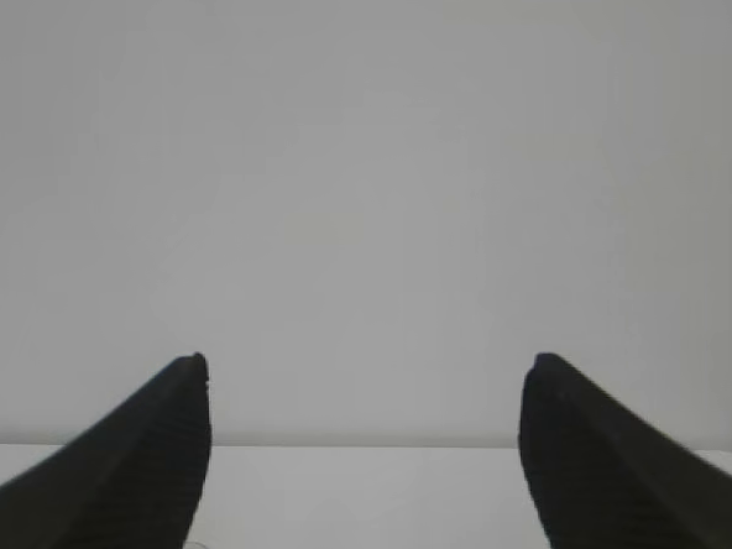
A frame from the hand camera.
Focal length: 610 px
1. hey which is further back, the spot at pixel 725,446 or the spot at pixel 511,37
The spot at pixel 725,446.
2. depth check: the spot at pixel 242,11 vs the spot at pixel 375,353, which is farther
The spot at pixel 375,353.
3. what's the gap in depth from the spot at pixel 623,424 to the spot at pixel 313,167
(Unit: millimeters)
Roughly 432 mm.
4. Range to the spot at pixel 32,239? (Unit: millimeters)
Roughly 573 mm.
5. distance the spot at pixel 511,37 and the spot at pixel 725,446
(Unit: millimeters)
Roughly 447 mm.
